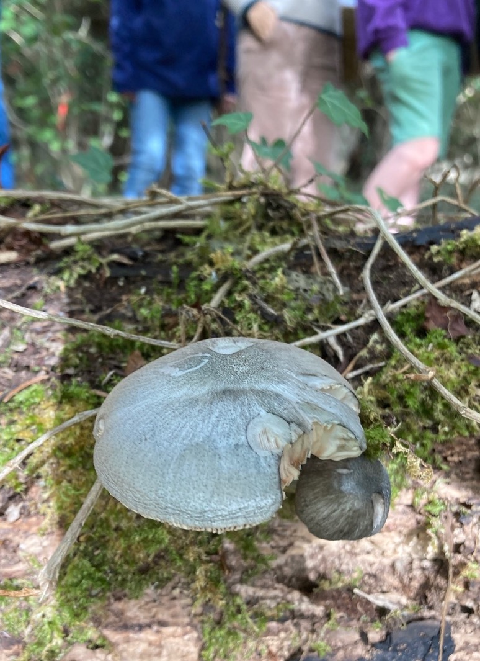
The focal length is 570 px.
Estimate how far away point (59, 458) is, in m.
1.037
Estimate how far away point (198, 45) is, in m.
2.247
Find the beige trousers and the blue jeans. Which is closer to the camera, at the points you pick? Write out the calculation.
Beige trousers: at (289, 95), depth ≈ 193.6 cm
Blue jeans: at (156, 143), depth ≈ 232.2 cm
Depths: 193.6 < 232.2
Closer to the camera: beige trousers
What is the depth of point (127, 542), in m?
0.990
